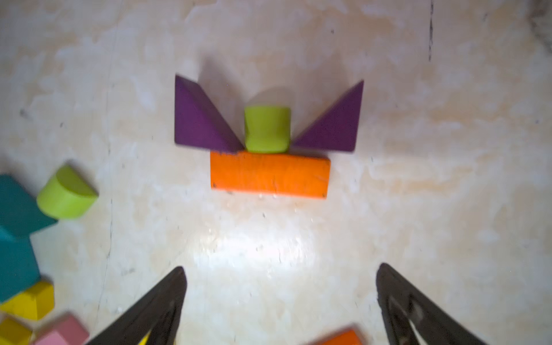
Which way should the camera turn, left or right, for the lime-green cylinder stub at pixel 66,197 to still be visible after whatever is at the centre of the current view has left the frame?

left

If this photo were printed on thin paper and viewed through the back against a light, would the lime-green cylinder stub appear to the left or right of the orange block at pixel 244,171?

right

